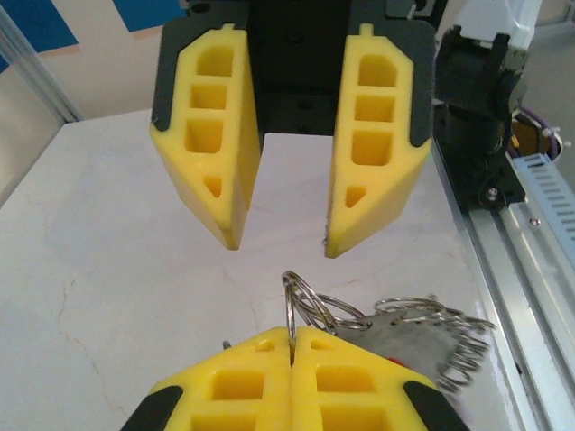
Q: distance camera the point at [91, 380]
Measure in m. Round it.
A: The point at [91, 380] appears at a camera distance of 0.36 metres.
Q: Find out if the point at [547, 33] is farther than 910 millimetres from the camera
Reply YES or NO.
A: NO.
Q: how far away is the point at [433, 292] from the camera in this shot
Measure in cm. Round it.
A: From the viewpoint of this photo, the point at [433, 292] is 34 centimetres away.
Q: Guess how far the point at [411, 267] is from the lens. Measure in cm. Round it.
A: The point at [411, 267] has a depth from the camera of 37 centimetres.
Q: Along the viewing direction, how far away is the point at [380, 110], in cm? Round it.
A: Seen from the camera, the point at [380, 110] lies at a depth of 10 centimetres.
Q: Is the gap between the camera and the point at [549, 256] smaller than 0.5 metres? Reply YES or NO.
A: YES.
